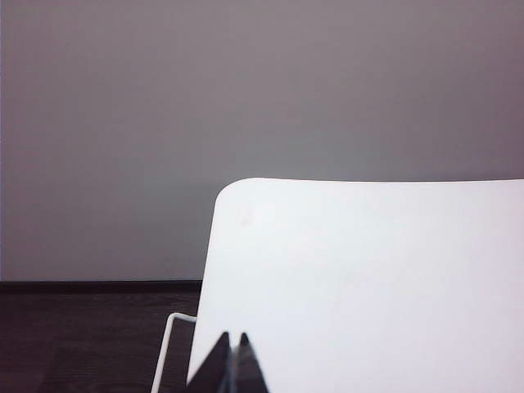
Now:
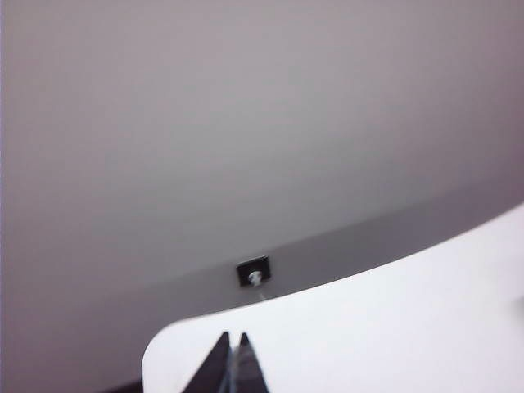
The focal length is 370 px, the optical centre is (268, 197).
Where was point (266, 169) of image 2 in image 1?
[377, 80]
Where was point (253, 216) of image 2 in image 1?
[347, 135]
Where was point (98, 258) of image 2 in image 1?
[188, 138]
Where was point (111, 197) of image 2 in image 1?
[214, 73]
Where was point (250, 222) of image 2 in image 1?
[342, 141]
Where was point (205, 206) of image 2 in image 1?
[301, 109]
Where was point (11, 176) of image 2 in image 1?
[130, 24]
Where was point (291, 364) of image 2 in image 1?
[371, 237]
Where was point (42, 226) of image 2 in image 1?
[146, 87]
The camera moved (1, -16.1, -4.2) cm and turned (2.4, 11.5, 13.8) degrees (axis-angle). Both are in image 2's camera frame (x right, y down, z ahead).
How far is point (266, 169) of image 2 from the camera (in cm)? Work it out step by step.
Match in image 1: (377, 80)
Lens distortion: small
Corrected for the turn = (377, 80) rotated by (-2.4, -11.5, -13.8) degrees = (272, 87)
Disparity in y = 87 − 169 = -82 px
Pixels from centre = 87 − 197 = -110 px
Depth = (focal length × move down − pixels from centre × move ahead) / disparity = (370 × (-16.1) − (-110) × (-4.2)) / (-82) = (-5957 − 462) / (-82) = -6419 / (-82) = 78.3 cm
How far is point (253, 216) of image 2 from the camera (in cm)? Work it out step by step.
Match in image 1: (347, 135)
Lens distortion: small
Corrected for the turn = (347, 135) rotated by (-2.4, -11.5, -13.8) degrees = (257, 144)
Disparity in y = 144 − 216 = -72 px
Pixels from centre = 144 − 197 = -53 px
Depth = (focal length × move down − pixels from centre × move ahead) / disparity = (370 × (-16.1) − (-53) × (-4.2)) / (-72) = (-5957 − 222.6) / (-72) = -6179.6 / (-72) = 85.8 cm
